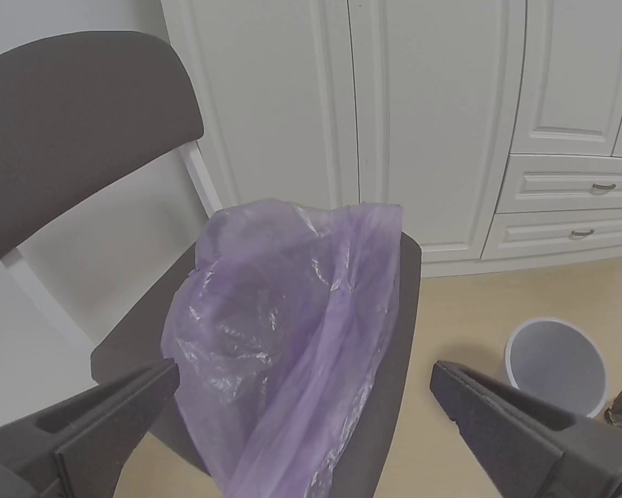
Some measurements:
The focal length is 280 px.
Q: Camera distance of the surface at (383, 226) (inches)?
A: Depth: 15.1 inches.
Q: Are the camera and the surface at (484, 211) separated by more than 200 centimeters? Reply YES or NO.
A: NO.
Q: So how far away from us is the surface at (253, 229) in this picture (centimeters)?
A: The surface at (253, 229) sits about 27.6 centimeters away.
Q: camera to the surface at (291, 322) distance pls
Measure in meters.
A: Around 0.258 meters.
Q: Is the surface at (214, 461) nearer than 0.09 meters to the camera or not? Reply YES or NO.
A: NO.
